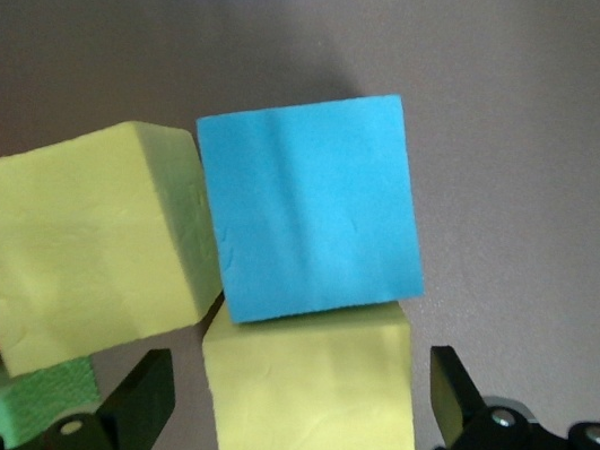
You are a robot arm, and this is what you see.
### Along the gripper's own up/down axis, how far is the blue block near (310, 191) from the gripper's pointing line?
up by 0.064 metres

### whats the distance gripper tips -> the yellow block near (312, 389)
0.033 metres

### Give the depth of the blue block near (310, 191) relative to the camera.
0.127 metres

### Give the horizontal offset in the image from the fingertips to the blue block near (310, 191).
right by 0.004 metres

